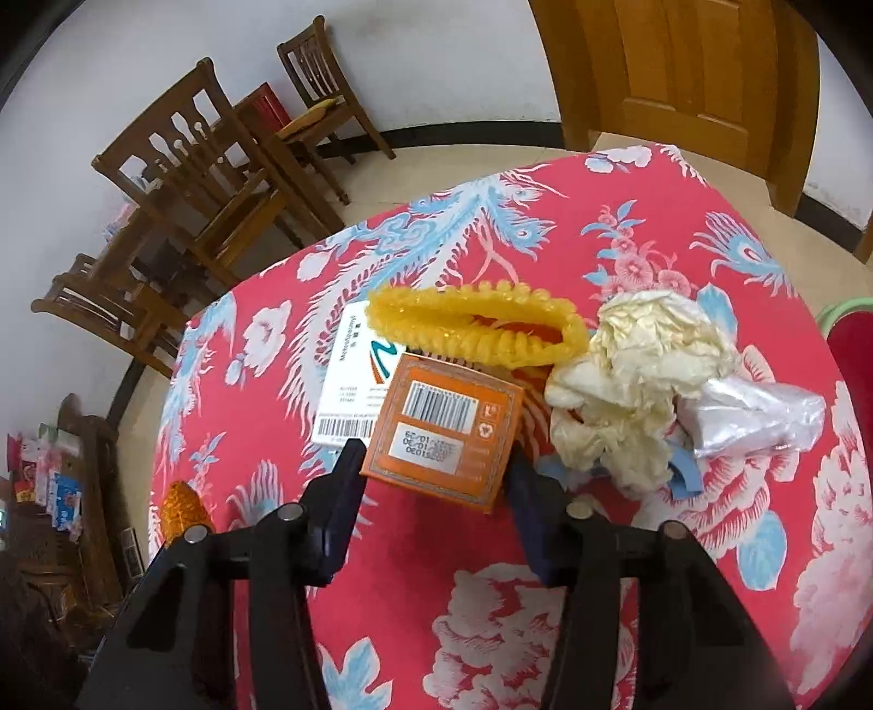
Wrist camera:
Q1. In the real world, how wide is the orange box in metres? Tell me briefly.
A1. The true width of the orange box is 0.042 m.

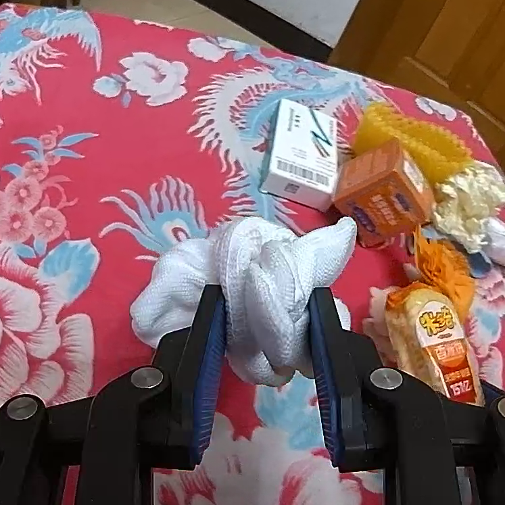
Q2. In the real world, how wide is the orange carton at pixel <383, 189> in metres? Tell me briefly.
A2. The true width of the orange carton at pixel <383, 189> is 0.054 m.

